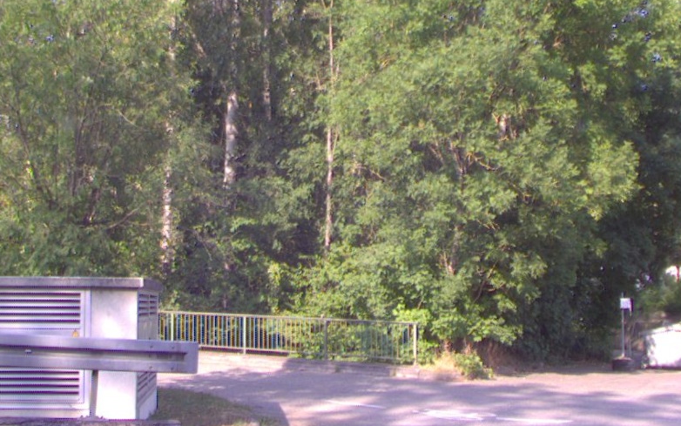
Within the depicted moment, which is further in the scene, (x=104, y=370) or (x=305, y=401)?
(x=305, y=401)

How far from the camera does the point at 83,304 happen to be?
965 centimetres

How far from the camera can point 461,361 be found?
66.4 feet

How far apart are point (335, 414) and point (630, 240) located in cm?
1612

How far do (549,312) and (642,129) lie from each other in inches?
261

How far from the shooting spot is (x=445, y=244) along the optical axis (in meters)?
21.5

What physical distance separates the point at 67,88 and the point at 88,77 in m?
0.61

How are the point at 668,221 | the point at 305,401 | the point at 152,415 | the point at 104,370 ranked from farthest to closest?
the point at 668,221
the point at 305,401
the point at 152,415
the point at 104,370

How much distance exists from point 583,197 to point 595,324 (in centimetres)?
1243

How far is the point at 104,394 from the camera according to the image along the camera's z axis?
9464mm

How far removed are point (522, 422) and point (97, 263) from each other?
721 centimetres

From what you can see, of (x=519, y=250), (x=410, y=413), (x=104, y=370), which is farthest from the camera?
(x=519, y=250)

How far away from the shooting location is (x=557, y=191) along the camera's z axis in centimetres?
1896

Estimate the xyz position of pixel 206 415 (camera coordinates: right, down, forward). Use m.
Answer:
(-1.93, 2.80, 12.04)

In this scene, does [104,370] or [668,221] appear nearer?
[104,370]

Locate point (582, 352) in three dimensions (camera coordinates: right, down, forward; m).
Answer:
(8.48, 4.77, 30.99)

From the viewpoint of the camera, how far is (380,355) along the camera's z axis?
21.2m

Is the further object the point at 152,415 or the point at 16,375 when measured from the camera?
the point at 152,415

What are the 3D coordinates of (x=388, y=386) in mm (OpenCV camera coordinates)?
(1005, 3580, 18358)

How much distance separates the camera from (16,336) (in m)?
7.83

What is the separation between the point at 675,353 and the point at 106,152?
67.6 feet

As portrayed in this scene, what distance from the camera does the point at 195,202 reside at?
40.8ft

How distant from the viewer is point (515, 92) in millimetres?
19398
